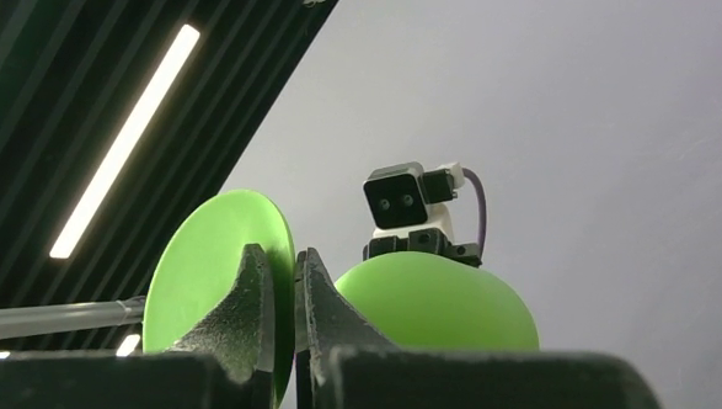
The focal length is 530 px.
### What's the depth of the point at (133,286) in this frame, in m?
2.878 meters

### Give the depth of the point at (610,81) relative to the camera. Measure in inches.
30.4 inches

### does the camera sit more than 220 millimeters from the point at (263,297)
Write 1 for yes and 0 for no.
0

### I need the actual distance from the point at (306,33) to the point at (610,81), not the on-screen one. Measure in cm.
226.9 centimeters

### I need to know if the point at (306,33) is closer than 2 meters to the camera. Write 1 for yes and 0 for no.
0

